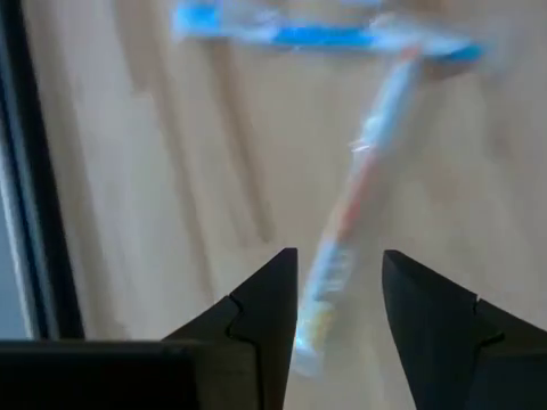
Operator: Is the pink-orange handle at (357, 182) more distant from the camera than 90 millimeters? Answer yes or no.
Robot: Yes
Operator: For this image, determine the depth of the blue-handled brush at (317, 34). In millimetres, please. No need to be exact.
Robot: About 217 millimeters
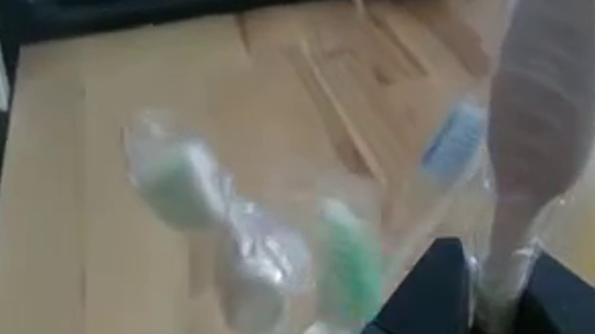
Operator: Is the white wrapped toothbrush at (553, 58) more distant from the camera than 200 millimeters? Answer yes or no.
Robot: No
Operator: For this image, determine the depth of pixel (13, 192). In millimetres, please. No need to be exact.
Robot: About 460 millimeters
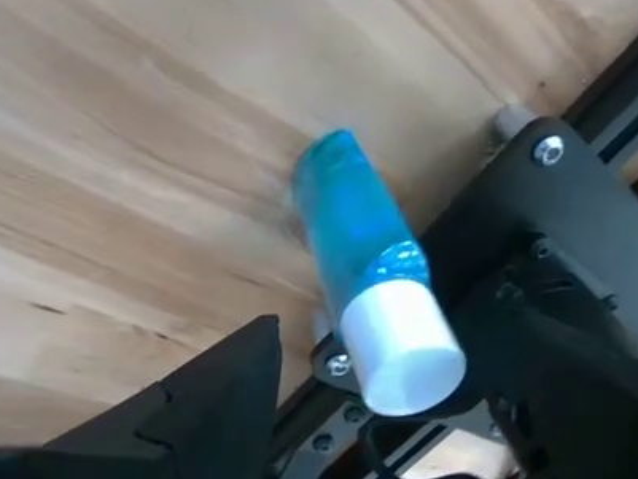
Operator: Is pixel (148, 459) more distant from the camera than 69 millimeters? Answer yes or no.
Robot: No
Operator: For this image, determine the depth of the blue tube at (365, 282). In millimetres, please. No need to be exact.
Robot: About 117 millimeters
